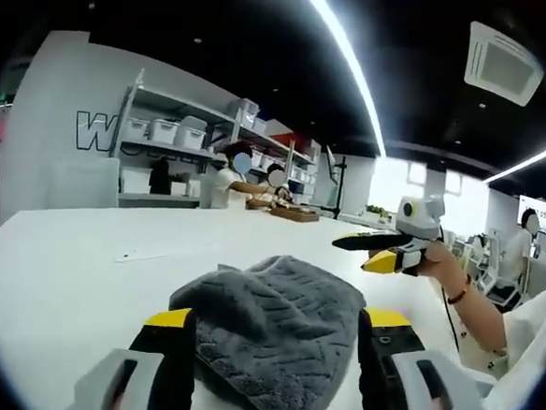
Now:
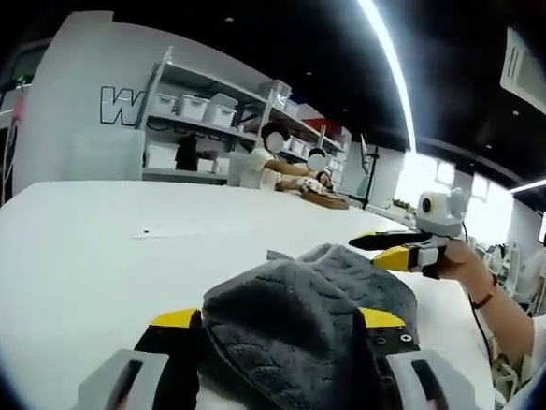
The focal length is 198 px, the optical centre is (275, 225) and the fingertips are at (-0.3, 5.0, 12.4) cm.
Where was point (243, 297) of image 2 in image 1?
[193, 298]
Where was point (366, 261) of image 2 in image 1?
[311, 267]
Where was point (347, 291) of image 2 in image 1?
[284, 293]
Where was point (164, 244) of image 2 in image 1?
[143, 266]
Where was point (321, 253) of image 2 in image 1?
[269, 263]
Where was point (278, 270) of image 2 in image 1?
[218, 276]
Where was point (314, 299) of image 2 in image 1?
[248, 297]
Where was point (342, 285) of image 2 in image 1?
[281, 289]
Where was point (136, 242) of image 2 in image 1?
[117, 265]
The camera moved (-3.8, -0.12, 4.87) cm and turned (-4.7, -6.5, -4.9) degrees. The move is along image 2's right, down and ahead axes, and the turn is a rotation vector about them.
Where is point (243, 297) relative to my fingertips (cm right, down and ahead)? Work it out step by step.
Same point in image 1: (193, 298)
Lens distortion: too large to triangulate
Estimated depth ≈ 12.0 cm
Right of the camera ≈ -2.0 cm
Down from the camera ≈ 4.6 cm
From the fingertips = (right, down, depth) − fingertips = (-2.0, 4.6, 12.0) − (-0.3, 5.0, 12.4) = (-1.7, -0.4, -0.4) cm
If I closed now, would that point be between the fingertips? yes
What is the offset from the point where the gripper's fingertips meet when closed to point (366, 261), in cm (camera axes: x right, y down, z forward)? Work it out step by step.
Same point in image 1: (311, 267)
Lens distortion: too large to triangulate
Estimated depth ≈ 25.1 cm
Right of the camera ≈ 12.5 cm
Down from the camera ≈ 5.0 cm
From the fingertips = (right, down, depth) − fingertips = (12.5, 5.0, 25.1) − (-0.3, 5.0, 12.4) = (12.8, 0.0, 12.7) cm
If I closed now, would that point be between the fingertips? no
